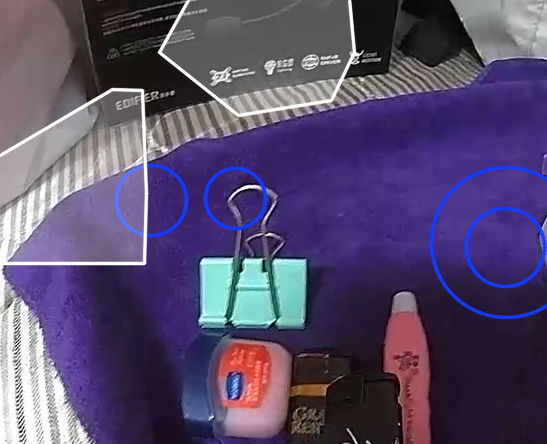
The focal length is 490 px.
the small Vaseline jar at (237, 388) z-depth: 15.0 centimetres.
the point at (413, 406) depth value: 14.9 centimetres.
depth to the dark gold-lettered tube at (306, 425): 14.9 centimetres.
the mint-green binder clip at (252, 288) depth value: 18.8 centimetres.
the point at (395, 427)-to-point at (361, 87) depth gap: 24.0 centimetres.
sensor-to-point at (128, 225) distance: 21.3 centimetres.
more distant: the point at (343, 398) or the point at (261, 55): The point at (261, 55).
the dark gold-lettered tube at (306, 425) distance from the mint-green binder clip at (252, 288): 5.9 centimetres.
